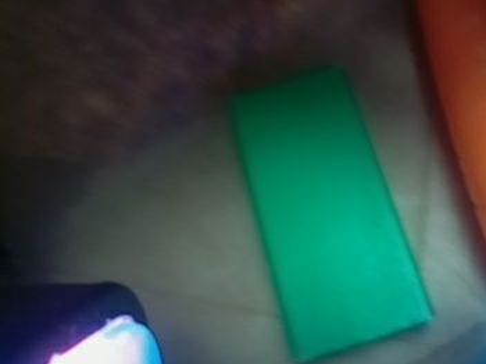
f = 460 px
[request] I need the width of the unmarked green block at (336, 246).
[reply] My estimate is 1.1 inches.
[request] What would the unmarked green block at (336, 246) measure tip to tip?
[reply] I'd guess 2.4 inches.
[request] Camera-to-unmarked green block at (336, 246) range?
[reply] It's about 3.8 inches away.
